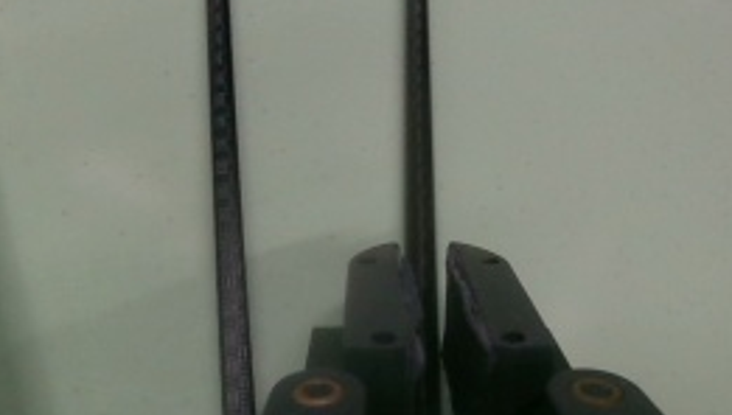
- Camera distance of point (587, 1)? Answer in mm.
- 165 millimeters
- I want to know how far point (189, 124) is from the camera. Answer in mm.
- 120 millimeters
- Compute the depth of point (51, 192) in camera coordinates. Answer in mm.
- 107 millimeters
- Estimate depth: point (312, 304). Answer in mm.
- 106 millimeters
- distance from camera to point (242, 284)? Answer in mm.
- 108 millimeters
